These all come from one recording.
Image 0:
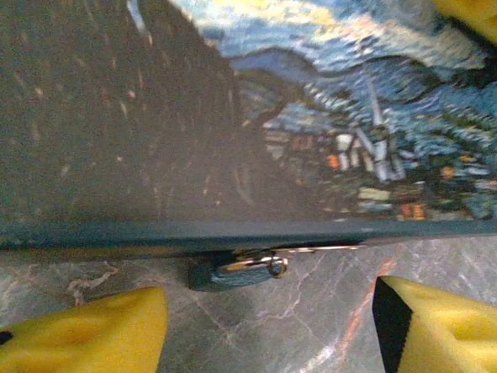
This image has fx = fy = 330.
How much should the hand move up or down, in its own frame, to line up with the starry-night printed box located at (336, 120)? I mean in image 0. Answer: Up 5.1 cm.
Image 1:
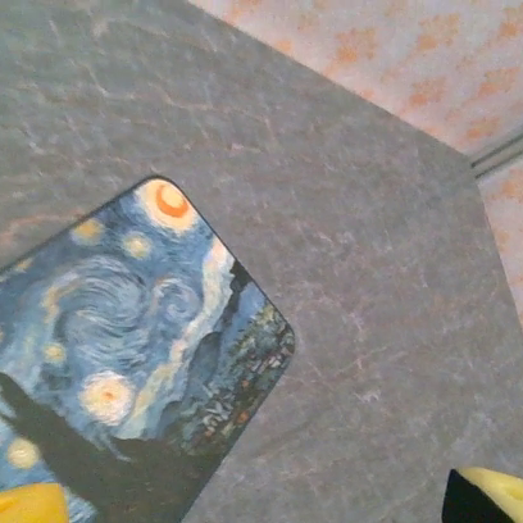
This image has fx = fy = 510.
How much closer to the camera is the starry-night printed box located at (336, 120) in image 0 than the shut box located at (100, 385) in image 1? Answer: 14.2 cm.
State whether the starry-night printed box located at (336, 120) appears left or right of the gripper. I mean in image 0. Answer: Right.
